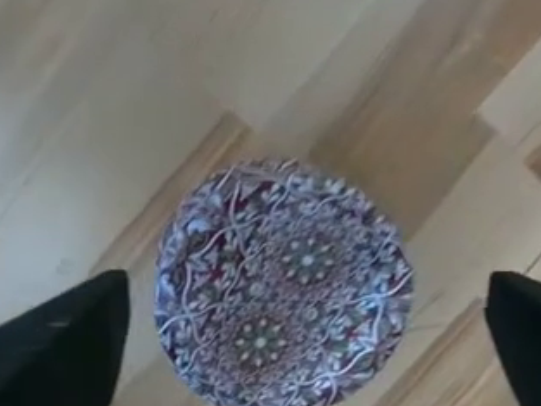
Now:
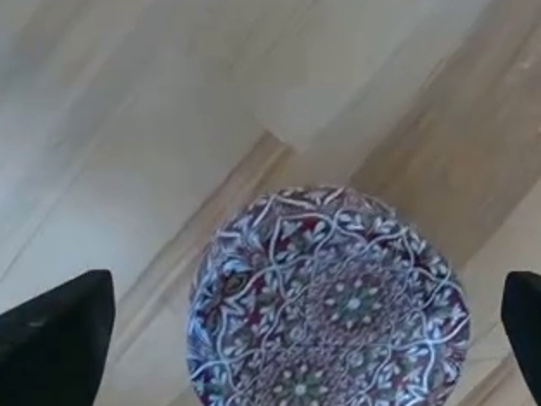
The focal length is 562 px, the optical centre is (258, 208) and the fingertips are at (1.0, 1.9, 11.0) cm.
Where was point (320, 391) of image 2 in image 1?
[279, 344]
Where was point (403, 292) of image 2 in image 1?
[352, 249]
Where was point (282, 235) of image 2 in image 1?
[241, 197]
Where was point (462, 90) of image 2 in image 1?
[405, 74]
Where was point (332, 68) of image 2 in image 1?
[286, 53]
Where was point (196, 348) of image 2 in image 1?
[163, 304]
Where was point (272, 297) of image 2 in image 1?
[232, 254]
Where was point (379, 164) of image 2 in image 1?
[331, 143]
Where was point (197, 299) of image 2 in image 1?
[163, 258]
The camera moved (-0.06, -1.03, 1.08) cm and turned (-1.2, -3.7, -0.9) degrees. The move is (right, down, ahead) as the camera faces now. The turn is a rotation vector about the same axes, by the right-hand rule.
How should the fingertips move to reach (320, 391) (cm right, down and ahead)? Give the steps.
Match in image 1: (279, 344)
Lens distortion: small
Without the rotation = (279, 344) rotated by (1.2, 3.7, 0.9) degrees = (313, 333)
Disparity in y = 333 - 391 = -58 px
Pixels from centre = 333 - 208 = 125 px
Depth = (focal length * move down - pixels from centre * move ahead) / disparity = (562 * (-1.03) - 125 * 1.08) / (-58) = (-578.86 - 135) / (-58) = -713.86 / (-58) = 12.3 cm
Right of the camera = (x - centre x) * depth / focal length = (320 - 258) * 12.3 / 562 = 1.4 cm
Down from the camera = (y - centre y) * depth / focal length = (391 - 208) * 12.3 / 562 = 4.0 cm
From the fingertips = (right, down, depth) - fingertips = (1.4, 4.0, 12.3) - (1.0, 1.9, 11.0) = (0.4, 2.1, 1.3) cm
Between the fingers? no
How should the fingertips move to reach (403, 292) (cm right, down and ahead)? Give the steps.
Match in image 1: (352, 249)
Lens distortion: small
Without the rotation = (352, 249) rotated by (1.2, 3.7, 0.9) degrees = (389, 239)
Disparity in y = 239 - 292 = -53 px
Pixels from centre = 239 - 208 = 31 px
Depth = (focal length * move down - pixels from centre * move ahead) / disparity = (562 * (-1.03) - 31 * 1.08) / (-53) = (-578.86 - 33.48) / (-53) = -612.34 / (-53) = 11.6 cm
Right of the camera = (x - centre x) * depth / focal length = (403 - 258) * 11.6 / 562 = 3.0 cm
Down from the camera = (y - centre y) * depth / focal length = (292 - 208) * 11.6 / 562 = 1.7 cm
From the fingertips = (right, down, depth) - fingertips = (3.0, 1.7, 11.6) - (1.0, 1.9, 11.0) = (2.0, -0.2, 0.6) cm
Between the fingers? maybe
